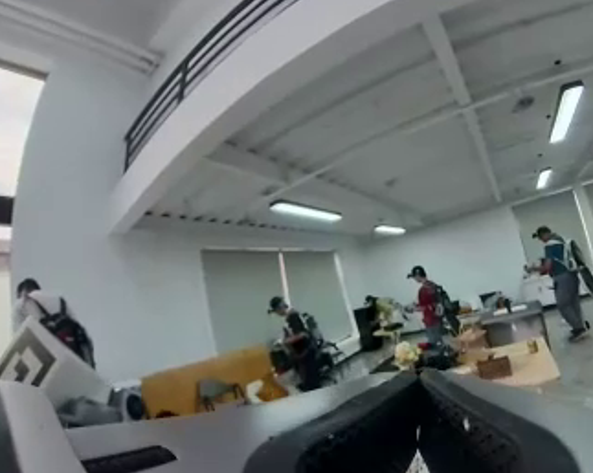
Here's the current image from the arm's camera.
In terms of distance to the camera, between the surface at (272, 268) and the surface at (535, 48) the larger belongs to the surface at (272, 268).
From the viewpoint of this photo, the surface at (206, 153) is 2.2 m away.
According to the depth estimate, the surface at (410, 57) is 1.6 m from the camera.
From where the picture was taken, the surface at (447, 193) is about 4.2 m away.
